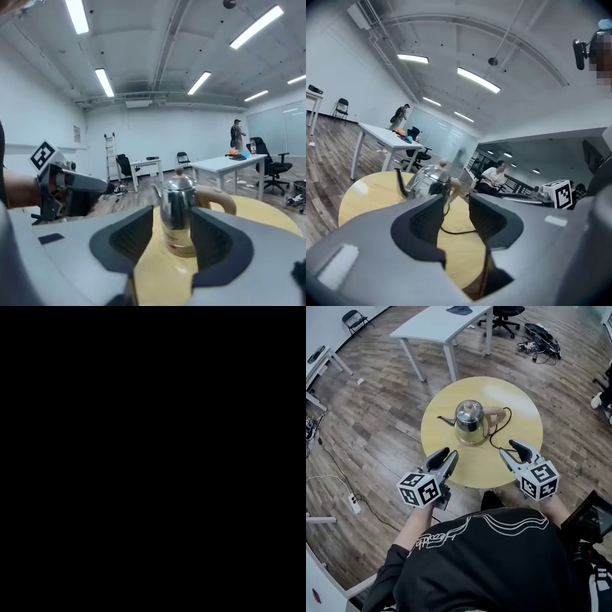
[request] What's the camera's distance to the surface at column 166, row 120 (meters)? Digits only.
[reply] 4.42
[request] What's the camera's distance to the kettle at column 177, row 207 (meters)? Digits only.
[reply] 0.23
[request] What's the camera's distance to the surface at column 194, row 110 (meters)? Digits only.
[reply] 4.53
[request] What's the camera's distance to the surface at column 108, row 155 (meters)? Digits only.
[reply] 4.23
